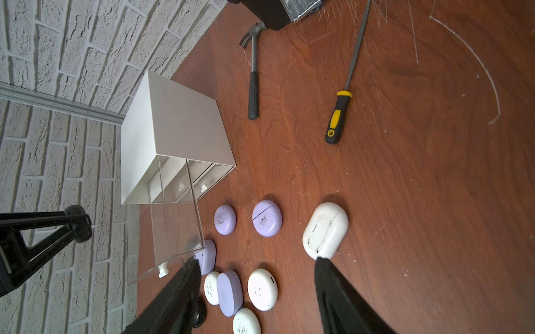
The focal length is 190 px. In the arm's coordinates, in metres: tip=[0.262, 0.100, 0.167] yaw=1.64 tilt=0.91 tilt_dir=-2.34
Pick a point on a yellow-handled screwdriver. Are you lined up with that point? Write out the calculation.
Yellow-handled screwdriver: pixel (333, 135)
Spot straight below the gripper: (347, 231)
Gap right in the picture ≈ -0.009 m
Gap up in the picture ≈ 0.104 m
Picture right, in the arm's axes = (cos(yaw), sin(yaw)) = (cos(1.64), sin(1.64)) = (-0.069, 0.998)
Picture up, in the arm's axes = (-sin(yaw), cos(yaw)) = (-0.998, -0.069)
Move = gap right · picture right + gap up · picture up = -0.009 · (-0.069, 0.998) + 0.104 · (-0.998, -0.069) = (-0.103, -0.016) m
Target = tip + move = (0.262, 0.100) + (-0.103, -0.016) = (0.159, 0.084) m
Length of the move = √((-0.103)² + (-0.016)²) = 0.104 m
Lined up (within 0.02 m)? 0.104 ≥ 0.02, so no
